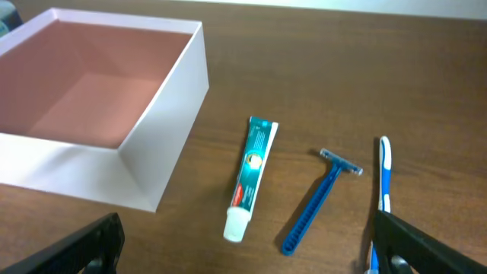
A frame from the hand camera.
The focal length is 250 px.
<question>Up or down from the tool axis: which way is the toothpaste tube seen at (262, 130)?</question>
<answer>Move down.</answer>
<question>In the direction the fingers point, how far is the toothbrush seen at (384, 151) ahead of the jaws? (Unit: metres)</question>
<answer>0.163 metres along the approach axis.</answer>
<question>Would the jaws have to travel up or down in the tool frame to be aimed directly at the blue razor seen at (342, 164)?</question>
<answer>It's down in the gripper's frame.</answer>
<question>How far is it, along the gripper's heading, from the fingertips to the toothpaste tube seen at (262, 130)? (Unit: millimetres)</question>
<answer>About 187 millimetres, forward only.</answer>
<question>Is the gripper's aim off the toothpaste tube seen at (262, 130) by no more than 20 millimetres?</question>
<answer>No.</answer>
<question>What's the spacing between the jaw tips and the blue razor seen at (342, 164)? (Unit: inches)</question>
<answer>Something like 7.5 inches.</answer>
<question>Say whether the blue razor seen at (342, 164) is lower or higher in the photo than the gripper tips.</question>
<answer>In the photo, the blue razor seen at (342, 164) appears higher than the gripper tips.</answer>
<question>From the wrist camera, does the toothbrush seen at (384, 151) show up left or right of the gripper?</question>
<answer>Looks like right.</answer>
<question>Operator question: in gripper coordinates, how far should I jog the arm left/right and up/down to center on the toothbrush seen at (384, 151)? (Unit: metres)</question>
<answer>Move the gripper 0.153 metres to the right and 0.053 metres down.</answer>
